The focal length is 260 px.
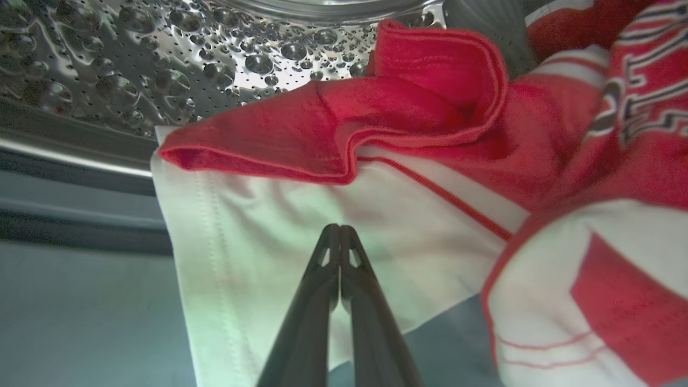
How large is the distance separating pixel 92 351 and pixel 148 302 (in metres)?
0.019

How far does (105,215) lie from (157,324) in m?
0.043

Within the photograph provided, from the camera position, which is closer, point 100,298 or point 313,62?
point 100,298

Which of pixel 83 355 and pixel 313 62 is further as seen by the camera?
pixel 313 62

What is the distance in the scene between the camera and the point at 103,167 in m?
0.098

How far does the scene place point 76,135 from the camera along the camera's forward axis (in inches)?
3.88

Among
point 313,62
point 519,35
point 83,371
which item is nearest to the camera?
point 83,371

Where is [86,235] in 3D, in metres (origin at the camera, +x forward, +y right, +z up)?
(0.087, -0.089, -0.010)

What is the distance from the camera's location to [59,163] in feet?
0.296

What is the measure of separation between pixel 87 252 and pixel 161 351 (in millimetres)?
42

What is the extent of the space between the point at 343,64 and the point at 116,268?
0.266m

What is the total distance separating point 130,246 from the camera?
0.093m

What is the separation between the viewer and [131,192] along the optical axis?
0.327ft

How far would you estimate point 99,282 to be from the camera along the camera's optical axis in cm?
8.3

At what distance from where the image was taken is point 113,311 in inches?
3.16

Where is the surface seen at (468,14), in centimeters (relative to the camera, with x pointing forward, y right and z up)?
(21.0, 10.3, 15.8)

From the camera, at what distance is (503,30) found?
19.5 centimetres

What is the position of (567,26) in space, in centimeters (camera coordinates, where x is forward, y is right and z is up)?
(17.4, 15.7, 12.6)

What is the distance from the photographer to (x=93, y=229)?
3.54 inches

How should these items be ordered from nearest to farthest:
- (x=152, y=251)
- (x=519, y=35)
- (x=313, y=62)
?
(x=152, y=251), (x=519, y=35), (x=313, y=62)

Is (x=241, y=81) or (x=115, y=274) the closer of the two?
(x=115, y=274)

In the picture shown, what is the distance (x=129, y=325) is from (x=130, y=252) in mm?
26

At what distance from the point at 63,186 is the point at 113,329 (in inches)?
2.10
